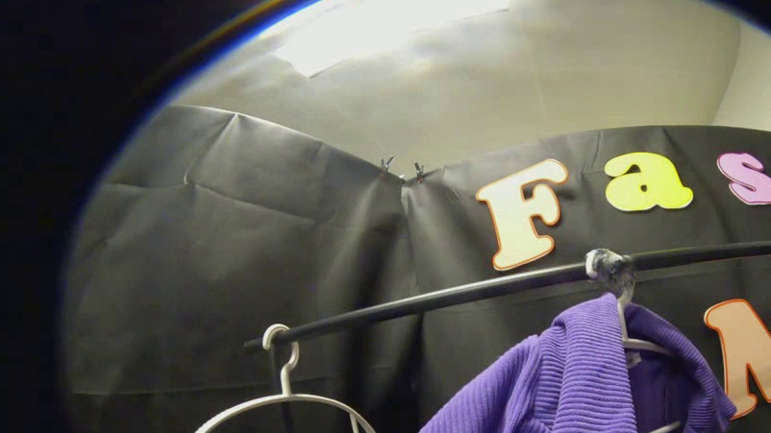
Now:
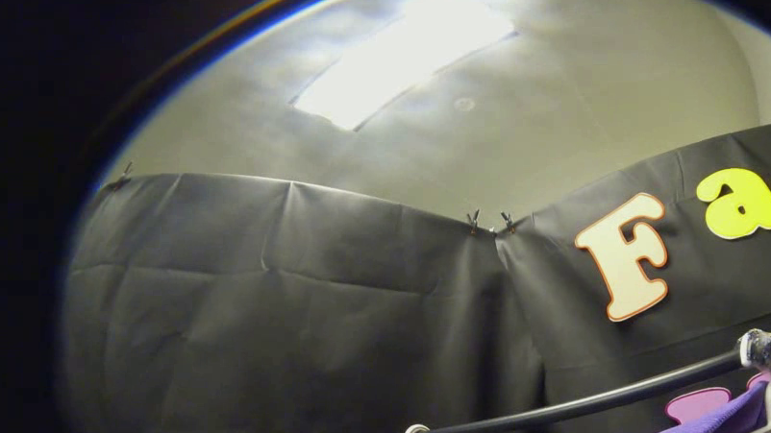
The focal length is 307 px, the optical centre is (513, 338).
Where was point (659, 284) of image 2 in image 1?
[547, 241]
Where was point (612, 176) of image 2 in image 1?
[531, 143]
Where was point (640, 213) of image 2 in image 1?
[544, 176]
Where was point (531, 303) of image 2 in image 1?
[420, 249]
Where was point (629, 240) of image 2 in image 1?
[527, 198]
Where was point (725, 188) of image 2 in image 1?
[634, 168]
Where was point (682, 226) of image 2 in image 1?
[581, 193]
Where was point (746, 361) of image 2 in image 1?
[591, 271]
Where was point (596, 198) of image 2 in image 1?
[508, 159]
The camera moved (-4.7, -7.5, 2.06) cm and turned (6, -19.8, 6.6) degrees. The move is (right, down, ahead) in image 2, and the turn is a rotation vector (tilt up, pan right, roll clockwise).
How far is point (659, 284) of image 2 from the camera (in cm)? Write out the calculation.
Match in image 1: (547, 241)
Lens distortion: too large to triangulate
Depth by eye ~ 66.1 cm
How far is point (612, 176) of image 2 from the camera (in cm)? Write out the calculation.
Match in image 1: (531, 143)
Lens distortion: too large to triangulate
Depth by eye ~ 79.1 cm
